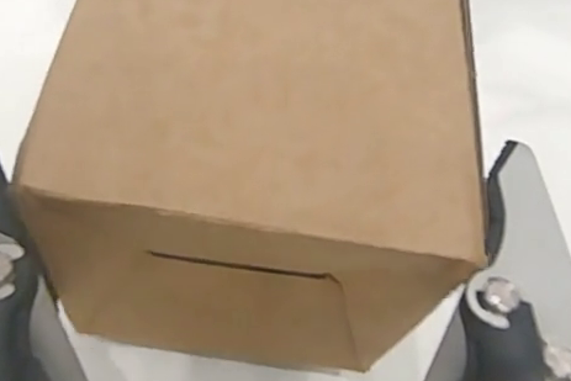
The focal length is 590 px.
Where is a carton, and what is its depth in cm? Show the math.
Location: (257, 111)
Opposite edges: (35, 107), (480, 183)
Span in the image = √((480 − 35)² + (183 − 107)²) = 451 px
Real span ≈ 7.7 cm
Depth = focal length × real span / span in the image = 590 × 7.7 / 451 = 10.1 cm
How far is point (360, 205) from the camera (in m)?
0.095
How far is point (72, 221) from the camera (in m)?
0.097
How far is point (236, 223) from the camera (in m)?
0.092
